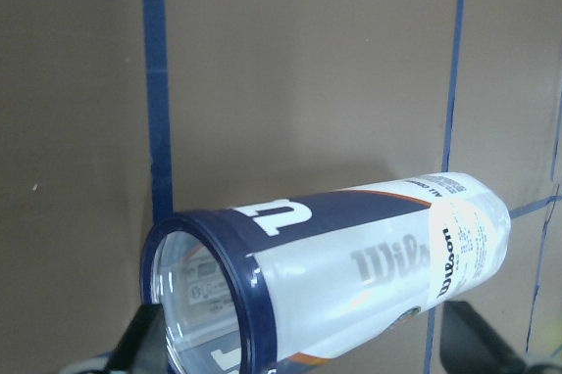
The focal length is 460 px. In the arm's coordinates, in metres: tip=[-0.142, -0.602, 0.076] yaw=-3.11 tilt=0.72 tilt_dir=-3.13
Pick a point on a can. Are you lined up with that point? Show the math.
Can: at (269, 289)
Where the gripper would land, going straight down: (302, 311)
Offset right in the image ≈ -0.013 m
Offset up in the image ≈ 0.011 m
Image right, in the arm's axes = (cos(yaw), sin(yaw)) = (cos(-3.11), sin(-3.11)) = (-1.000, -0.032)
Image up, in the arm's axes = (-sin(yaw), cos(yaw)) = (0.032, -1.000)
Move = offset right × image right + offset up × image up = -0.013 × (-1.000, -0.032) + 0.011 × (0.032, -1.000) = (0.013, -0.011) m
New position = tip + move = (-0.142, -0.602) + (0.013, -0.011) = (-0.129, -0.613) m
Length of the move = √(0.013² + (-0.011)²) = 0.017 m
Lined up (within 0.02 m)? 0.017 < 0.02, so yes
